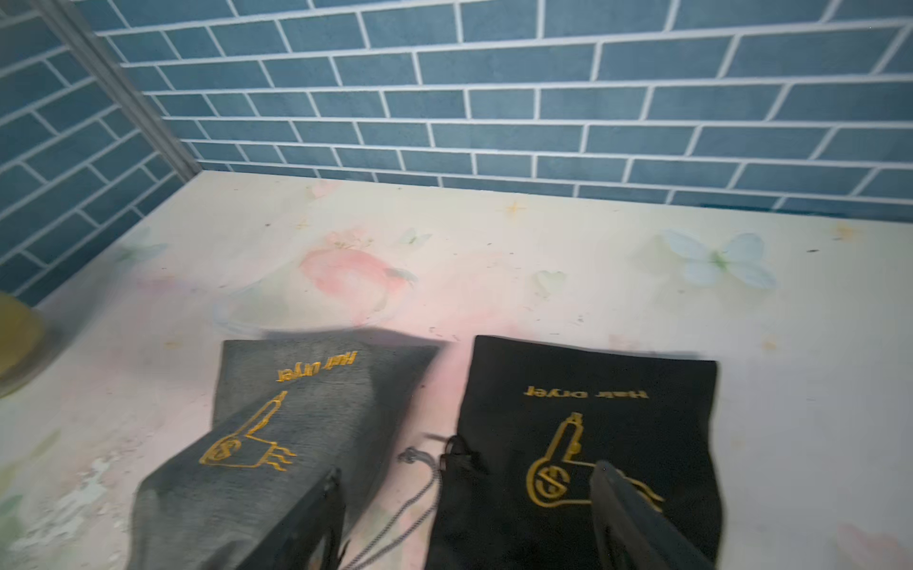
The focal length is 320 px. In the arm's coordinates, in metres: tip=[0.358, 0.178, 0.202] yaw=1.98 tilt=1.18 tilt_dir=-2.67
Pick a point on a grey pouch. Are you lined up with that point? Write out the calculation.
Grey pouch: at (277, 443)
Where the gripper would land if lowered straight down: (488, 533)
Error right in the picture ~ -0.144 m
Error up in the picture ~ 0.046 m
Picture right, in the arm's axes = (cos(yaw), sin(yaw)) = (cos(1.98), sin(1.98)) = (-0.398, 0.917)
Picture up, in the arm's axes = (-sin(yaw), cos(yaw)) = (-0.917, -0.398)
Move = error right * picture right + error up * picture up = -0.144 * (-0.398, 0.917) + 0.046 * (-0.917, -0.398) = (0.015, -0.150) m
New position = tip + move = (0.358, 0.178) + (0.015, -0.150) = (0.373, 0.028) m
Length of the move = sqrt(0.015**2 + (-0.150)**2) = 0.151 m
Lined up (within 0.02 m)? 0.151 >= 0.02, so no
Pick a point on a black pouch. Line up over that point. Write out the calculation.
Black pouch: at (568, 443)
Where the gripper would land if lowered straight down: (488, 533)
Error right in the picture ~ 0.053 m
Error up in the picture ~ 0.045 m
Picture right, in the arm's axes = (cos(yaw), sin(yaw)) = (cos(1.98), sin(1.98)) = (-0.398, 0.917)
Picture up, in the arm's axes = (-sin(yaw), cos(yaw)) = (-0.917, -0.398)
Move = error right * picture right + error up * picture up = 0.053 * (-0.398, 0.917) + 0.045 * (-0.917, -0.398) = (-0.062, 0.031) m
New position = tip + move = (0.358, 0.178) + (-0.062, 0.031) = (0.296, 0.209) m
Length of the move = sqrt((-0.062)**2 + 0.031**2) = 0.069 m
Lined up already (within 0.02 m)? 0.069 >= 0.02, so no
